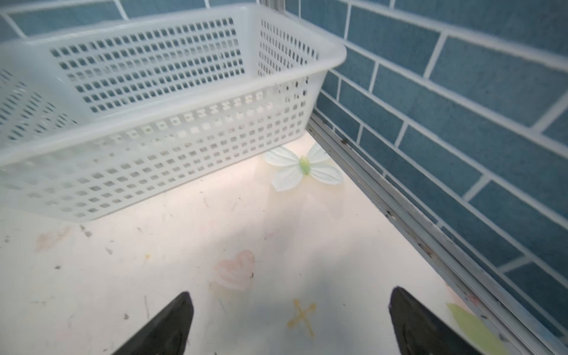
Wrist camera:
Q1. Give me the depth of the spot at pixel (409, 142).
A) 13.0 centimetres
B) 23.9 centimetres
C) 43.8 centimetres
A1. B

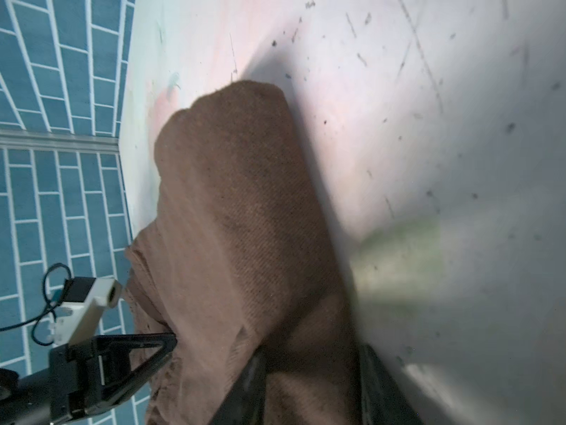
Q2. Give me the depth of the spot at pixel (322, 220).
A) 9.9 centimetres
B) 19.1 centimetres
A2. A

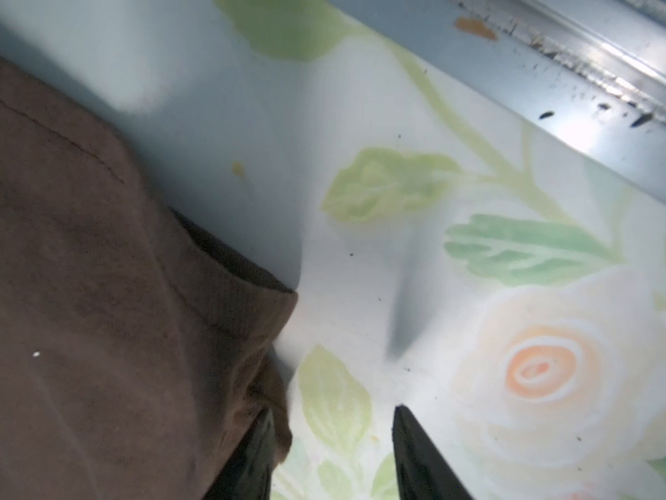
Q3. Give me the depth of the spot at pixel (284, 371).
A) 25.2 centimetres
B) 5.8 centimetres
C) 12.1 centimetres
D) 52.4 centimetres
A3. C

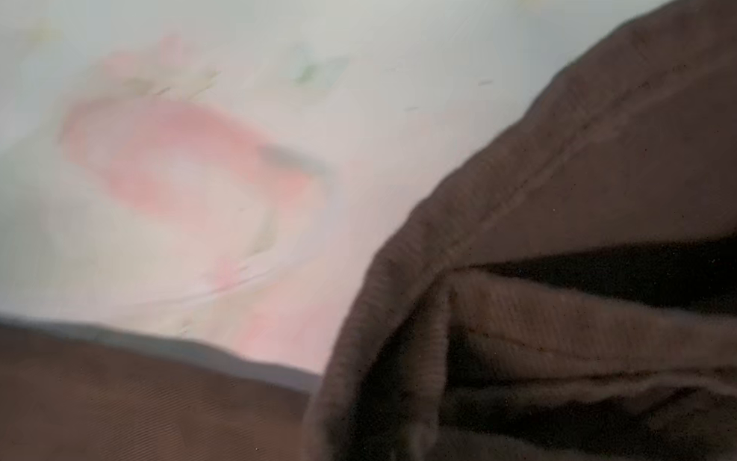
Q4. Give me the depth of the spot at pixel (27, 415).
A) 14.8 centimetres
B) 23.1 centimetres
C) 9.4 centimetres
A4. B

